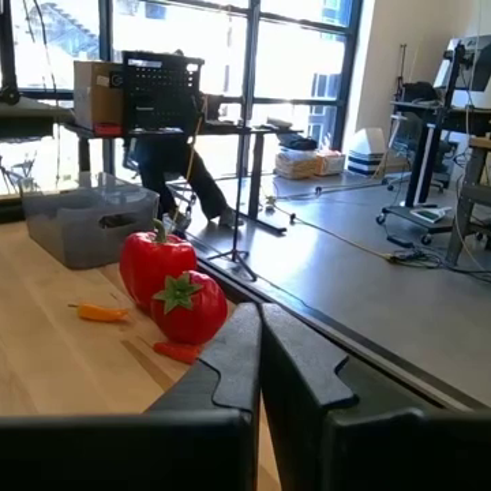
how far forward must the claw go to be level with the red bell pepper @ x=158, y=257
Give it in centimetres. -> 32.2 centimeters
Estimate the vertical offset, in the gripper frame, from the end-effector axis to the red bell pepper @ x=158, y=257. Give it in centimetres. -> Down 11.1 centimeters
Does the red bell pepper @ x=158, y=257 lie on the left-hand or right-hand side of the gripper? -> Left
